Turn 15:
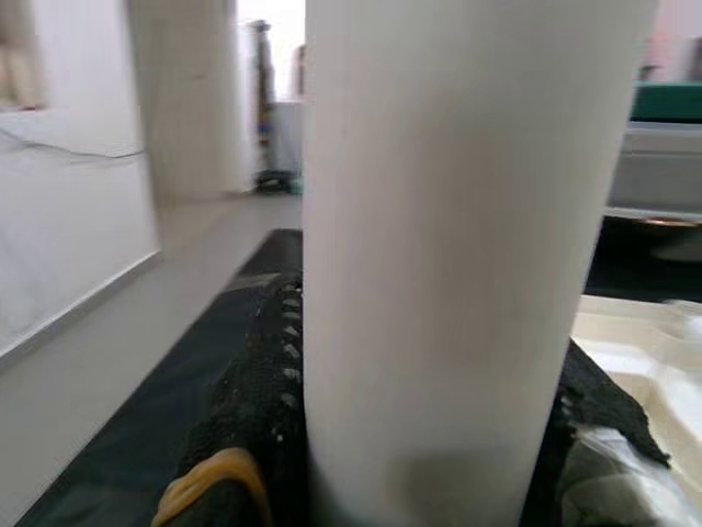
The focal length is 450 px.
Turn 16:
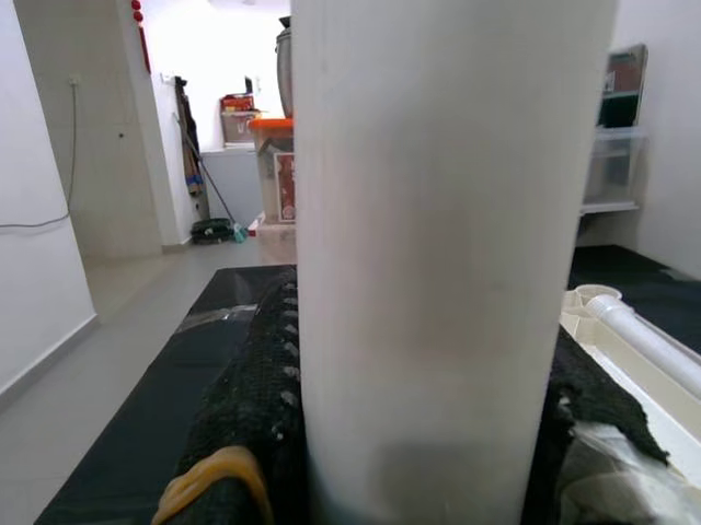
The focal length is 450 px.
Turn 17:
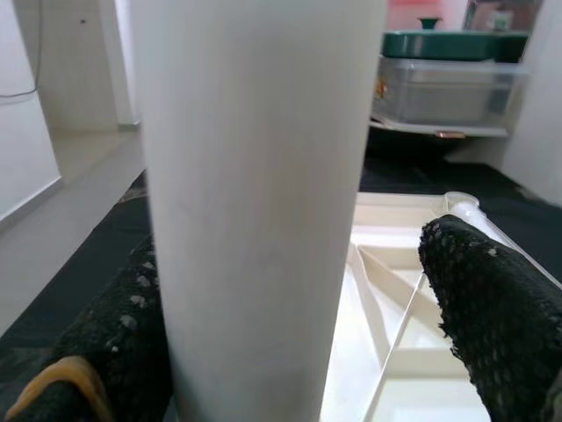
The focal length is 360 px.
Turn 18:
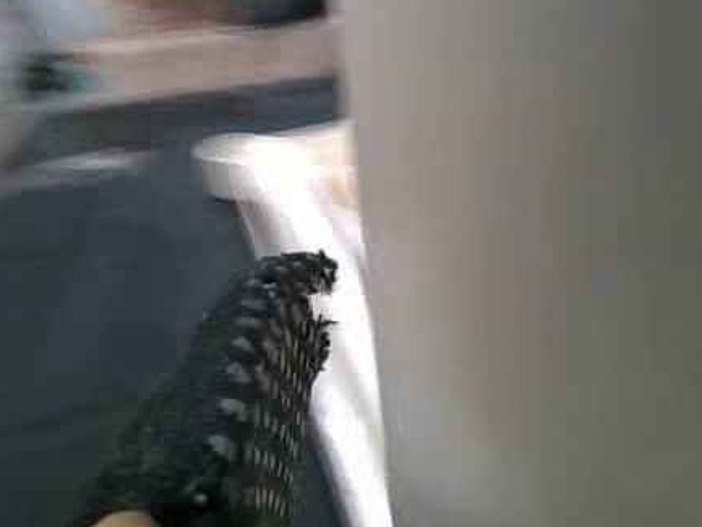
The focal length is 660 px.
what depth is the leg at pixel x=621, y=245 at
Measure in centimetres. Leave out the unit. 5
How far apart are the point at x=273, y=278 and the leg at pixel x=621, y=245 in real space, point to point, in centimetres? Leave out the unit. 5
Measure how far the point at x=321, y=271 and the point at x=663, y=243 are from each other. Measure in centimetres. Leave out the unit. 5
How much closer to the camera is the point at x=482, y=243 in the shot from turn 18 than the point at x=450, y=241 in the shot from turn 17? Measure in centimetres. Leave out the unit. 3
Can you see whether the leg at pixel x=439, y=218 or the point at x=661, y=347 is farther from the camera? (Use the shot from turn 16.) point at x=661, y=347
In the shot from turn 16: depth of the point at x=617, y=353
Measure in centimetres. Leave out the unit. 47
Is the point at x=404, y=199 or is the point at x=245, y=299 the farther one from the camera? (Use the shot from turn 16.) point at x=245, y=299
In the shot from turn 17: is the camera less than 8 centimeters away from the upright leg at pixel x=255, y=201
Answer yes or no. Yes.
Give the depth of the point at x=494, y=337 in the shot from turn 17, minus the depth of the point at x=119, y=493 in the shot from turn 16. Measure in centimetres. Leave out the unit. -26
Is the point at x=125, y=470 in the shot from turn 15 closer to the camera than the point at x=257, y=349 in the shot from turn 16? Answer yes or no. No.
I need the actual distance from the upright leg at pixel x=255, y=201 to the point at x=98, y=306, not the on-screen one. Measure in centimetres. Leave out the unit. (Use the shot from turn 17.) 4
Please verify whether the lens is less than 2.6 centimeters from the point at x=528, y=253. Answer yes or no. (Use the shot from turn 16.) No.
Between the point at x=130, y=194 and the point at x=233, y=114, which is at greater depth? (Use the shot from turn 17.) point at x=130, y=194
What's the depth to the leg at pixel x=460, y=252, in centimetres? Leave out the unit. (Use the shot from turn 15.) 5
